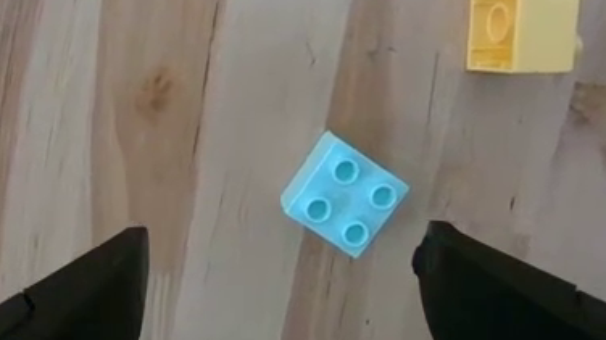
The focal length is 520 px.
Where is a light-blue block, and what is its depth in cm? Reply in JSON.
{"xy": [344, 192], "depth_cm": 17.9}
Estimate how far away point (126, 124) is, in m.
0.194
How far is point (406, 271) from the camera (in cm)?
20.9
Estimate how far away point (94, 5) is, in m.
0.185
